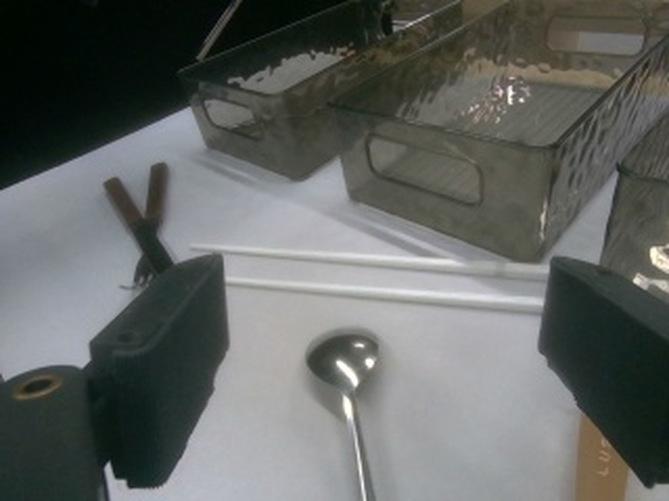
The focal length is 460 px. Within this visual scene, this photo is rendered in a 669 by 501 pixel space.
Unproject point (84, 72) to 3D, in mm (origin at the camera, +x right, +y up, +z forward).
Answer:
(-523, 375, 957)

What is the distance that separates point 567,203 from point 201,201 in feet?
0.915

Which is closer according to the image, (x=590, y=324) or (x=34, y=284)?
(x=590, y=324)

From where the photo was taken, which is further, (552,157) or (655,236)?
(552,157)

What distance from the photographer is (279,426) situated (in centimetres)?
21.1

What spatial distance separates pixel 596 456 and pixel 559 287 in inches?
4.37

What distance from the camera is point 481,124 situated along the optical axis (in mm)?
399

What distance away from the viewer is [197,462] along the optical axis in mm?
205

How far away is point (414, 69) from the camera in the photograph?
35.7 cm

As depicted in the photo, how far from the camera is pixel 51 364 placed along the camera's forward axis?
27.0 centimetres

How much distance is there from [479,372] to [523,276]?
0.232 feet

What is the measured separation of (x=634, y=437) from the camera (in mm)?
75

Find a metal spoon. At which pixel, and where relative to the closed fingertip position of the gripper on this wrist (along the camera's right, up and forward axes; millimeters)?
(343, 360), offset (-6, -49, 118)

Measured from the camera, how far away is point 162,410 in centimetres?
6.9

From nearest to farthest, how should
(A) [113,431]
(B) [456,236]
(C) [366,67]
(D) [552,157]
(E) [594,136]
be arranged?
(A) [113,431] → (D) [552,157] → (E) [594,136] → (B) [456,236] → (C) [366,67]

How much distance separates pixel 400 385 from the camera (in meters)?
0.216

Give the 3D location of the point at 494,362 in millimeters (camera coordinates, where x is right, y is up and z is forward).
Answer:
(77, -54, 216)

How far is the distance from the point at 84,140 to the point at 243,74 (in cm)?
72.4
